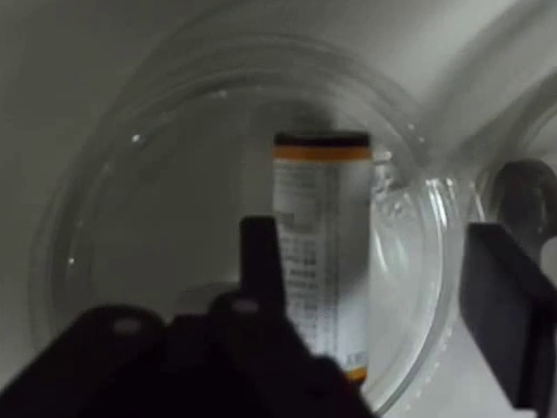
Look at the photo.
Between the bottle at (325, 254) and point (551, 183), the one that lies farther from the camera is point (551, 183).
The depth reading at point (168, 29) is 198mm.
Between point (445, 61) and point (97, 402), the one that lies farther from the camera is point (445, 61).
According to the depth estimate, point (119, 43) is 195mm from the camera.
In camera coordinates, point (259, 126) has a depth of 209mm.
